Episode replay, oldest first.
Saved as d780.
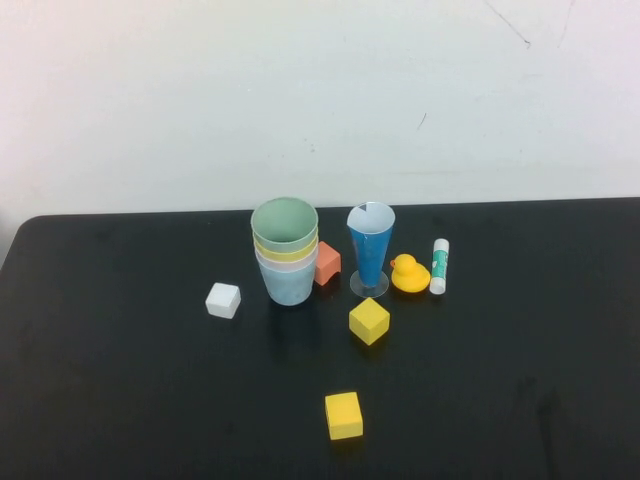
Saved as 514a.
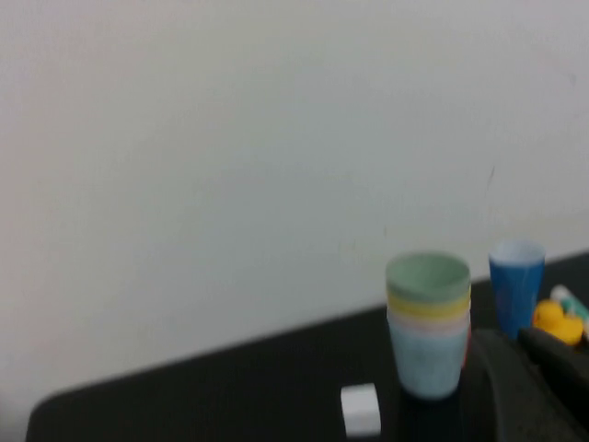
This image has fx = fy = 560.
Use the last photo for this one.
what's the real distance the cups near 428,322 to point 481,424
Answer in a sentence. In the real scene, the cups near 428,322 and point 481,424 are separated by 17in, point to point.
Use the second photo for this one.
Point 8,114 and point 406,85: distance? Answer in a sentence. The real-world distance between point 8,114 and point 406,85 is approximately 16in.
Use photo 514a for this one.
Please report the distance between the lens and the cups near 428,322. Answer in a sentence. The camera depth at the cups near 428,322 is 20in.
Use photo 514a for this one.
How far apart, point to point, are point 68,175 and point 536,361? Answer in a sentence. distance from point 68,175 to point 536,361 is roughly 22in
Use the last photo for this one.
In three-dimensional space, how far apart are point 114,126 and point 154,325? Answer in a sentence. Point 114,126 and point 154,325 sit about 10in from each other.
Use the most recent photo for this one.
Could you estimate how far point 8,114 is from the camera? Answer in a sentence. From the lens, point 8,114 is about 21in away.
